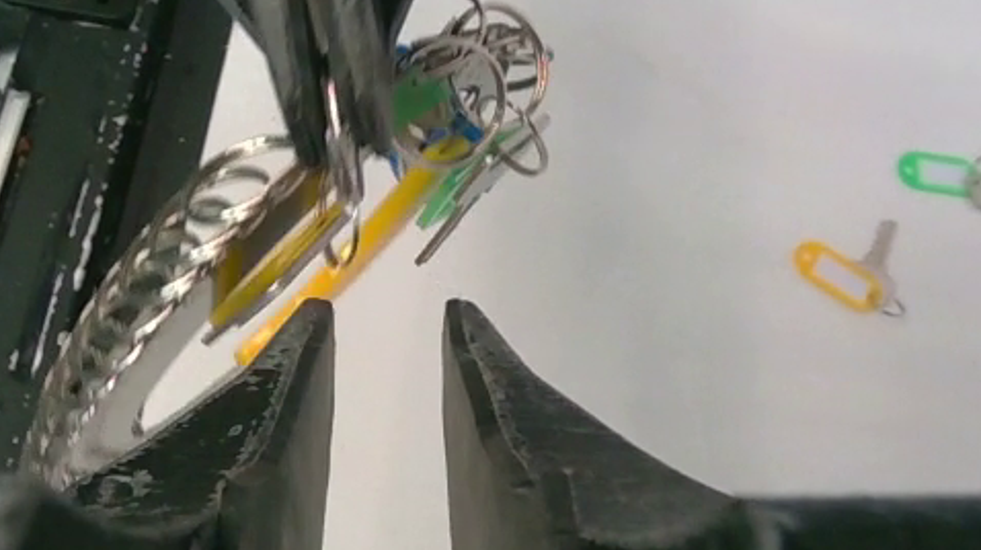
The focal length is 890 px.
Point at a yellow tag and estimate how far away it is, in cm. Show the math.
Location: (828, 267)
Opposite edges: (795, 249), (882, 302)
Apparent span = √((882 − 795)² + (302 − 249)²) = 102 px
Physical span ≈ 5.3 cm
Depth = focal length × physical span / apparent span = 890 × 5.3 / 102 = 46.2 cm
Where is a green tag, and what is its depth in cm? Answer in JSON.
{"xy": [936, 175], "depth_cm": 49.2}
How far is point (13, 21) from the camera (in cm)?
44.8
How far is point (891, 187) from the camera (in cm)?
48.5
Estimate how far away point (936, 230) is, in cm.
47.9
